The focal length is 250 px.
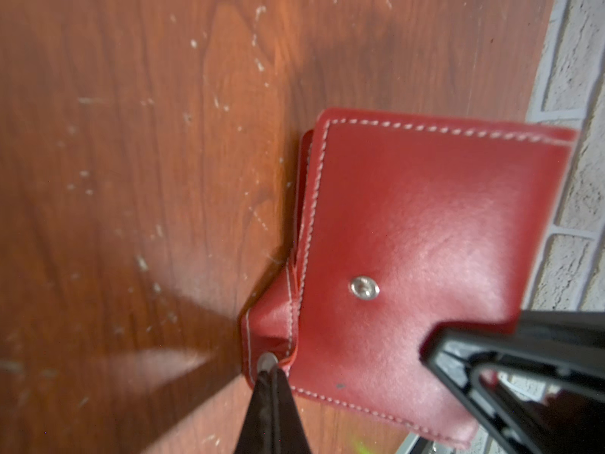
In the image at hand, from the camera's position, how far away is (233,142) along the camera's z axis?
0.077m

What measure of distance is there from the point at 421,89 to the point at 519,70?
0.234 m

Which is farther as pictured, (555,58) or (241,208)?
(555,58)

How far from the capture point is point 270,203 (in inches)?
3.65

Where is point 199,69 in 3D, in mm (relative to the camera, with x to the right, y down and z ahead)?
(-28, -39, 66)

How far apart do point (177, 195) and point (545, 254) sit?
0.545 m

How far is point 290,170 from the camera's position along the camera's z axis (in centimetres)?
9.7

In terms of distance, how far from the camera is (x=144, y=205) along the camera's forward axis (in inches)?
2.44

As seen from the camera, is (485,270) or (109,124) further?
(485,270)

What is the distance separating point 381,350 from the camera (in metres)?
0.097

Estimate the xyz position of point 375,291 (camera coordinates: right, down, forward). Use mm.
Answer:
(25, 22, 93)

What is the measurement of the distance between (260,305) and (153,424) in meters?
0.049

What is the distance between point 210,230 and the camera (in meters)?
0.077

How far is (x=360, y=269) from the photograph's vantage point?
9.3 centimetres

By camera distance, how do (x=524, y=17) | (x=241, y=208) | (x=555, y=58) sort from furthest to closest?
(x=555, y=58) > (x=524, y=17) > (x=241, y=208)

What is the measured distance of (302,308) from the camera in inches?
3.88

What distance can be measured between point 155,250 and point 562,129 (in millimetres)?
115

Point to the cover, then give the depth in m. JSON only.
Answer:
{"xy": [407, 255], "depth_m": 0.090}
